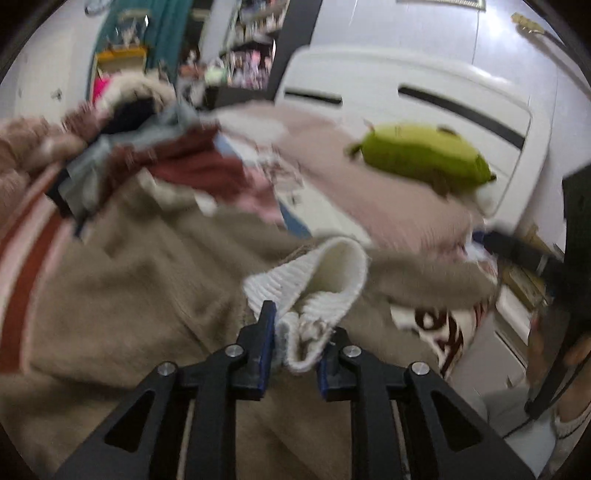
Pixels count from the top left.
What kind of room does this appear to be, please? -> It appears to be a bedroom.
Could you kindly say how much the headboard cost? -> The photo can't show its price.
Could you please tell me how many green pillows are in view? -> There is one green pillow.
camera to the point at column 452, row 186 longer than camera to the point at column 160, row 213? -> Yes
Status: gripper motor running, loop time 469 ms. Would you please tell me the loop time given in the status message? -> 469 ms
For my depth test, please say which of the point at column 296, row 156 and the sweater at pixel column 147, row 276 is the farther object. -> The point at column 296, row 156
